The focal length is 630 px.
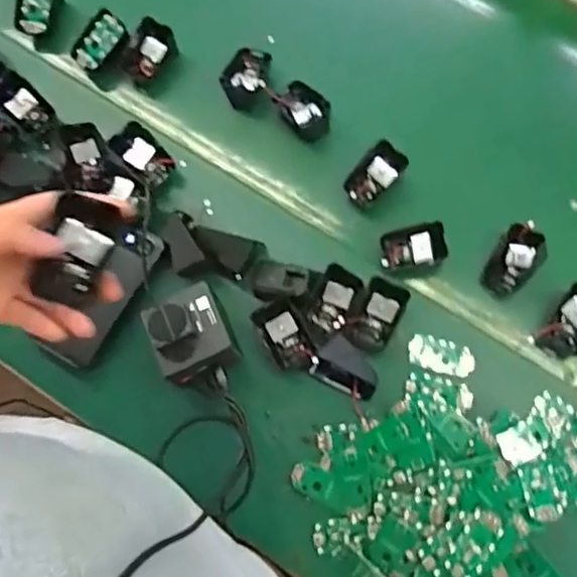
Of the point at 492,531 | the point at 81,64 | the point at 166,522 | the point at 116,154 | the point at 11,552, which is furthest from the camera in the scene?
the point at 81,64

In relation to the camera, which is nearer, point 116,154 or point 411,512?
point 411,512

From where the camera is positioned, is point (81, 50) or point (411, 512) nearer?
point (411, 512)

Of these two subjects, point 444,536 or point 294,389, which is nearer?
point 444,536

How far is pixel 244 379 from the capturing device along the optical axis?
636 millimetres

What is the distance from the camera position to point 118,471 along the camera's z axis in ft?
1.566

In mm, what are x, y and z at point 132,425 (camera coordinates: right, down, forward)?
(-157, 140, 653)

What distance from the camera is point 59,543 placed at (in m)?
0.346

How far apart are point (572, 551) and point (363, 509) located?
0.200 metres

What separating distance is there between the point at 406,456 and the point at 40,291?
0.362m

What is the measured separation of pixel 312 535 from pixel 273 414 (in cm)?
12.1

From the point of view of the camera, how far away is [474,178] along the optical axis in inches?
38.80

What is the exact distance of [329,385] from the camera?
622mm

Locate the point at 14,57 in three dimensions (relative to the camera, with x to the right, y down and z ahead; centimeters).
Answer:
(-30.9, -26.2, 74.9)

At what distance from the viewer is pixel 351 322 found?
0.612 meters

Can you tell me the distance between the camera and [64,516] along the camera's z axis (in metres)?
0.370

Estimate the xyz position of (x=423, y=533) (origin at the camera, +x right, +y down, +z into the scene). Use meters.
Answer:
(0.127, 0.229, 0.575)

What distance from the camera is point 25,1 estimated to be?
765 millimetres

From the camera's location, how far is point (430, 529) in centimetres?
57.4

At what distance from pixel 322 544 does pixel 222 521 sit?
11.0 cm

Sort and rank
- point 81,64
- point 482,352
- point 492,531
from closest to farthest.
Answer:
point 492,531, point 482,352, point 81,64

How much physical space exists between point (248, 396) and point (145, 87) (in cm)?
38.5

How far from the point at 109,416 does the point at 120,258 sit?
0.164 m
